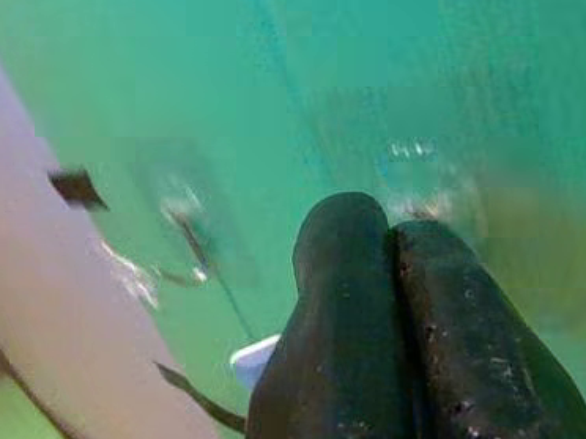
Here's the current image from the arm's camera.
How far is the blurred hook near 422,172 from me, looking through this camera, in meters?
Approximately 0.117 meters
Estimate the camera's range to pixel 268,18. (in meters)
Approximately 0.126 meters
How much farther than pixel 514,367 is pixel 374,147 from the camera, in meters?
Approximately 0.059 meters
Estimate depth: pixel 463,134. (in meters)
Approximately 0.104 meters
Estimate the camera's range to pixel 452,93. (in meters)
Approximately 0.102 meters
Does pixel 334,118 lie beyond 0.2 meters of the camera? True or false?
False
